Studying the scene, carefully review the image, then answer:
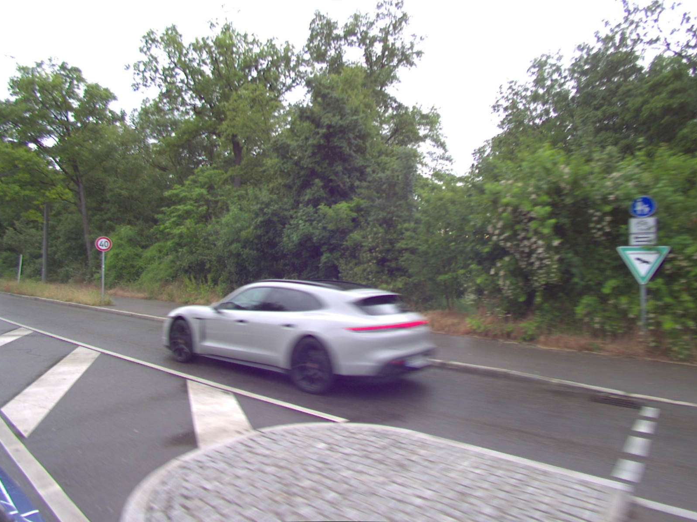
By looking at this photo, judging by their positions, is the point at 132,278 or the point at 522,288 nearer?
the point at 522,288

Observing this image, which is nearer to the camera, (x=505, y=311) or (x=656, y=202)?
(x=656, y=202)

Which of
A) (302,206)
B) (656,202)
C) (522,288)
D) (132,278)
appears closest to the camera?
(656,202)

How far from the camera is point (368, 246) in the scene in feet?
51.0

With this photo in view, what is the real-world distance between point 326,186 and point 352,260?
12.7 feet

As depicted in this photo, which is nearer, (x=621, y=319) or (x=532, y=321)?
(x=621, y=319)

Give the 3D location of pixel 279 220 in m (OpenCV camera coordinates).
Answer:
(-2.84, -1.62, 17.91)

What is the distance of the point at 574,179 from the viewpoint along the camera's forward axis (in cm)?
889

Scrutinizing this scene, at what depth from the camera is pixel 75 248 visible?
3949 centimetres

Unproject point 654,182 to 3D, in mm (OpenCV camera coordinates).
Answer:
(6182, -1555, 8942)

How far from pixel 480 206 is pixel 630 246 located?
3.30 m

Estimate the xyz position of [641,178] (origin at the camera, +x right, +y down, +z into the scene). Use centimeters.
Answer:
(603, -165, 907)

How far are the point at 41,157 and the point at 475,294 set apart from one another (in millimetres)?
39186

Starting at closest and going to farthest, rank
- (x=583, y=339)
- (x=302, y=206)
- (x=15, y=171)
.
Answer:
(x=583, y=339) < (x=302, y=206) < (x=15, y=171)

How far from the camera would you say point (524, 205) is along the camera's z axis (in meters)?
9.53

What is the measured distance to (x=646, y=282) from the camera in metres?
9.08

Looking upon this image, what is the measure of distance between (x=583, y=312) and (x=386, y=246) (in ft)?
23.5

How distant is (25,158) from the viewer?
107ft

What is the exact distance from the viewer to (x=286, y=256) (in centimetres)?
1895

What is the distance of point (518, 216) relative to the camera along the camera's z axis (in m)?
9.73

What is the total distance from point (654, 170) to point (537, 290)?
11.3ft

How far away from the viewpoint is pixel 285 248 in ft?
58.3

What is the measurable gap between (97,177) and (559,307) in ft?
158
